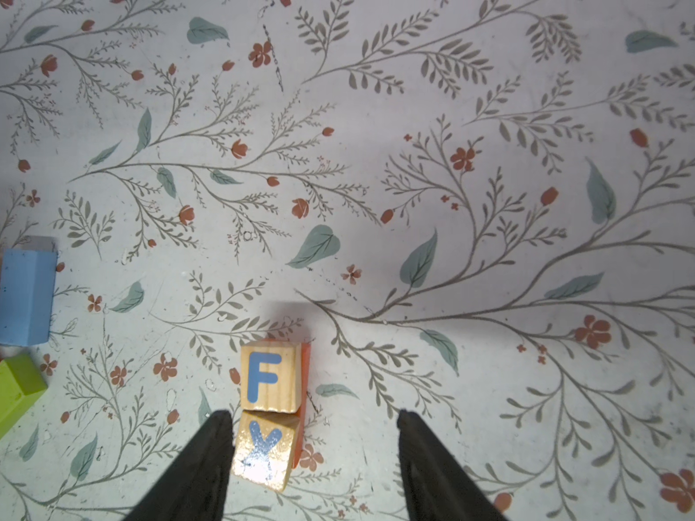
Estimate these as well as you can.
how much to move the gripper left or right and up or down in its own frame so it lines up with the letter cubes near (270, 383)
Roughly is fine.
left by 2 centimetres / down by 3 centimetres
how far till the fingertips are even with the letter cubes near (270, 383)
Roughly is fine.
5 centimetres
